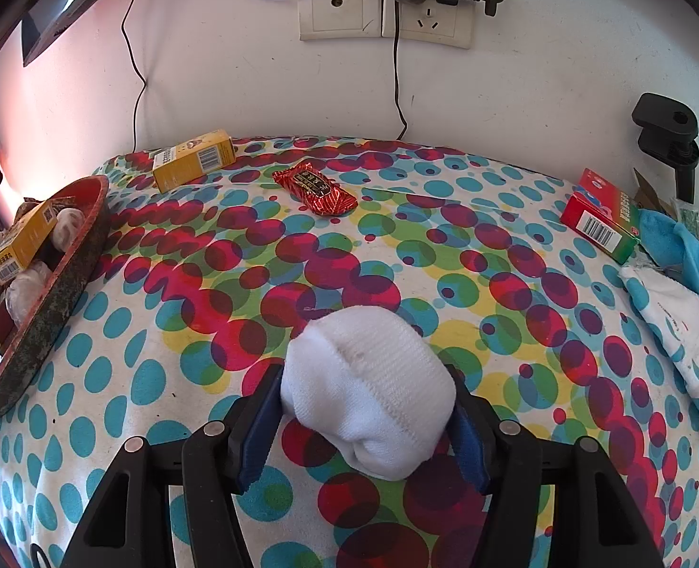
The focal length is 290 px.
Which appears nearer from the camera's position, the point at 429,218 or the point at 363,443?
the point at 363,443

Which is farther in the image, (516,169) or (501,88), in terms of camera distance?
(516,169)

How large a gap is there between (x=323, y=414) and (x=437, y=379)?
0.124 feet

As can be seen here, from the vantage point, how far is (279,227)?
0.638ft

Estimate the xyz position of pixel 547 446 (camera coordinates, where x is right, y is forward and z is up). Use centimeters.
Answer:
(5.9, 6.2, -4.8)

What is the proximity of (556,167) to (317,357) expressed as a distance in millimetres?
333

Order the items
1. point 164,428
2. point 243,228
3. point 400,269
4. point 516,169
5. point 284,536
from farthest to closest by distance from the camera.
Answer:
point 516,169, point 243,228, point 400,269, point 164,428, point 284,536

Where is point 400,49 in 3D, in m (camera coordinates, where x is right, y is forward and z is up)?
(0.046, 0.216, 0.232)

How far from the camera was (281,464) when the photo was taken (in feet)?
0.324

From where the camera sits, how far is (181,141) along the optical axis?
34.8 cm

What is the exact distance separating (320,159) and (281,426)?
0.231 meters

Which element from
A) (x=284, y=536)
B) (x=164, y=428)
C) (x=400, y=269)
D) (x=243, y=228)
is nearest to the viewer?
(x=284, y=536)

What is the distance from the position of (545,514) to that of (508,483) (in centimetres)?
7.2

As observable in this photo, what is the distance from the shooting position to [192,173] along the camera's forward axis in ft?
0.826

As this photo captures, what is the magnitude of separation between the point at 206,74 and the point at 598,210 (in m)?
0.443

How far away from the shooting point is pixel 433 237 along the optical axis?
0.183 metres

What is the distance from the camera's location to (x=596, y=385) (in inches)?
4.26

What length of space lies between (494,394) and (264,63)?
368 mm

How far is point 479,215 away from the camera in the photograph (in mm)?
200

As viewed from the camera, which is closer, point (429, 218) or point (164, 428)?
point (164, 428)

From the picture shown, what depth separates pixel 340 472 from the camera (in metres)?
0.097

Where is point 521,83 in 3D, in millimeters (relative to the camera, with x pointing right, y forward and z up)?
(167, 202, 203)

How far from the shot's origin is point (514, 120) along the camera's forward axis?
23.5 centimetres
